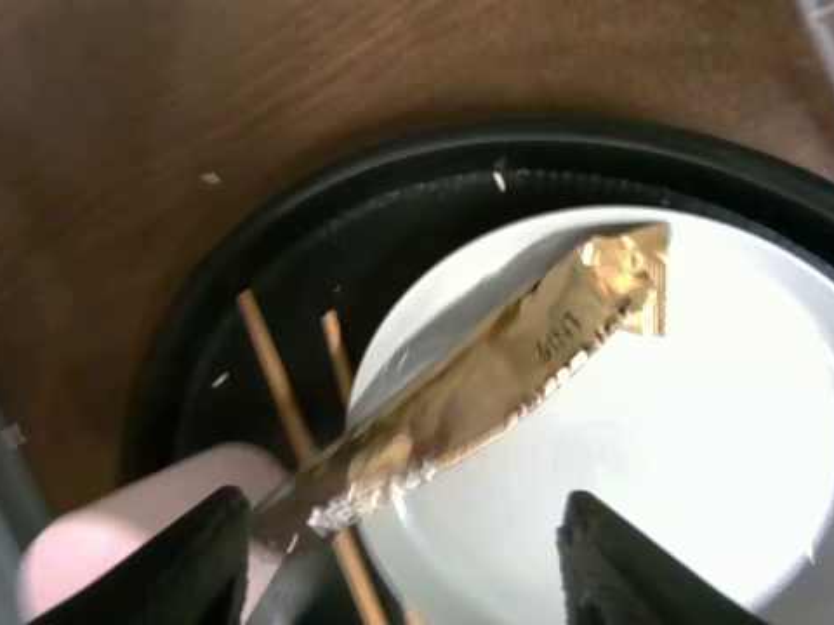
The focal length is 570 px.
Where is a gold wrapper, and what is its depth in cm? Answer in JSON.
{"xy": [598, 296], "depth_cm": 17.9}
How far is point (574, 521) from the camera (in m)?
0.088
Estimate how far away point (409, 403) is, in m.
0.206
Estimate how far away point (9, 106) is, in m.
0.274
